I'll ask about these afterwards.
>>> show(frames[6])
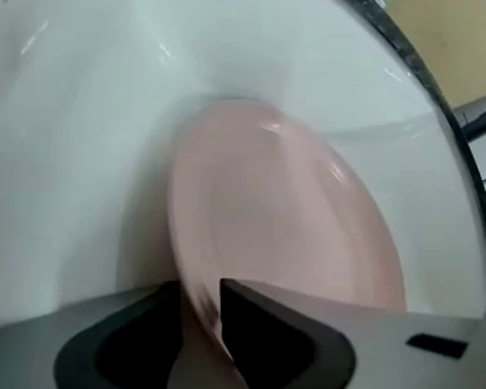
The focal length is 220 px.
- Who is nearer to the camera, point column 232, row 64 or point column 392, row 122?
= point column 232, row 64
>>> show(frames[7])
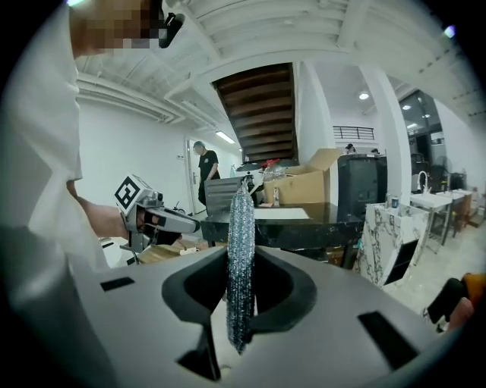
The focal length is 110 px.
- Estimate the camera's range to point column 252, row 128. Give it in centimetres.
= 231.1
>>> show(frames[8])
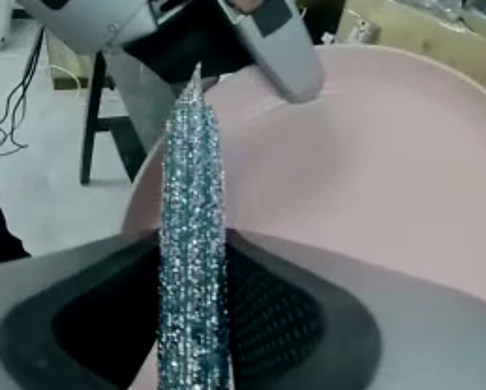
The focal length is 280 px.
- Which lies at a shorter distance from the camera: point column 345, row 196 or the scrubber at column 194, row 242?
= scrubber at column 194, row 242
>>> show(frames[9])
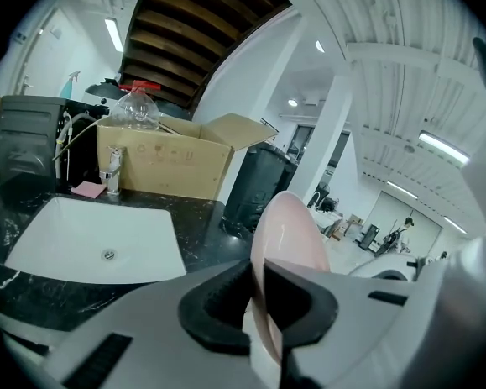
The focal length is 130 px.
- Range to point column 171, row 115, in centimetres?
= 106.6
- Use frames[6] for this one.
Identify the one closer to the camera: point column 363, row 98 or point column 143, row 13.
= point column 143, row 13
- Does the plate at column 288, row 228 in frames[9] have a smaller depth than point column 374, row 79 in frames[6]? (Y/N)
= Y
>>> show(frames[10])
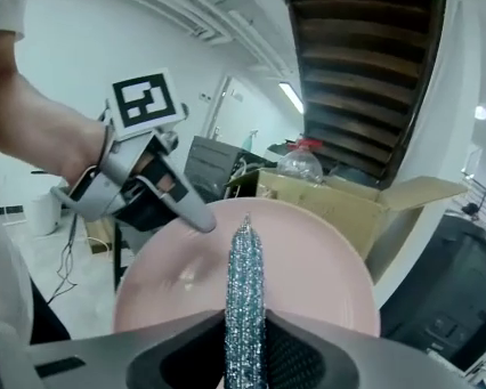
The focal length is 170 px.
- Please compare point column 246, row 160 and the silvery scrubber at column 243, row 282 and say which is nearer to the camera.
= silvery scrubber at column 243, row 282
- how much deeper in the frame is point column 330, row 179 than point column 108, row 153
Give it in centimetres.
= 84.1
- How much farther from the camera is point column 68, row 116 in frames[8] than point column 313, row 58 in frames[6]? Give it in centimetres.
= 109.1
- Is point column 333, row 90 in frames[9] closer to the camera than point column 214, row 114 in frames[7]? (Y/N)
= Y
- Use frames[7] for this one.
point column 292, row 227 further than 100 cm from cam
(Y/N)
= N
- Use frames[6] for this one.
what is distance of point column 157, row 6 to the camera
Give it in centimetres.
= 11.3
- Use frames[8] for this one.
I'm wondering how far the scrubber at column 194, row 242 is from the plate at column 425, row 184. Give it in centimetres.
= 14.7
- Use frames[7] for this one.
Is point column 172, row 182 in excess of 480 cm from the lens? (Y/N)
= N
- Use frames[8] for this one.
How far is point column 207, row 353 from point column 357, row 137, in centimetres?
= 14.3
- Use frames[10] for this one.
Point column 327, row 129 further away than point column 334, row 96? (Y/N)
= Y
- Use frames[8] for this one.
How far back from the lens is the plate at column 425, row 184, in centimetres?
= 16.9
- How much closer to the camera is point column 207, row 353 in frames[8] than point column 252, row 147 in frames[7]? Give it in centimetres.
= 269.0
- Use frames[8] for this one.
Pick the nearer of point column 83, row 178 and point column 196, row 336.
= point column 196, row 336
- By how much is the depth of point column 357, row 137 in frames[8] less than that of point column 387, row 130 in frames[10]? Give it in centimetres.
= 143.2
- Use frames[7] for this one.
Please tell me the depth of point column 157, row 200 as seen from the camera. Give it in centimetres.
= 22.5
